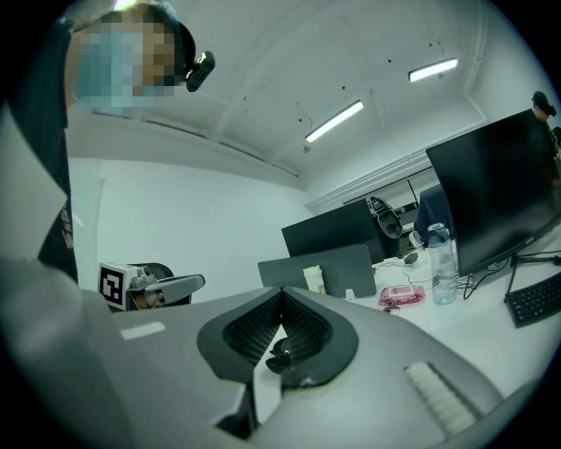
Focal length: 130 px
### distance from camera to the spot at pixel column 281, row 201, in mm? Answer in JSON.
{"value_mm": 3028}

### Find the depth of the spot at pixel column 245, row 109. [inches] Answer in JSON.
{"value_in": 62.7}

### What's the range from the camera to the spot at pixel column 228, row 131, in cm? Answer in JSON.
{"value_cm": 231.9}

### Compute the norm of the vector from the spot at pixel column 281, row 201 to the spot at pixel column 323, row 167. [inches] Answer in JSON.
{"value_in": 61.9}

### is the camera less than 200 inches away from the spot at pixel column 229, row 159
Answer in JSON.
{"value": true}

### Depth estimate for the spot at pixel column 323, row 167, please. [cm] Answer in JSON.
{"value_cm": 340.8}

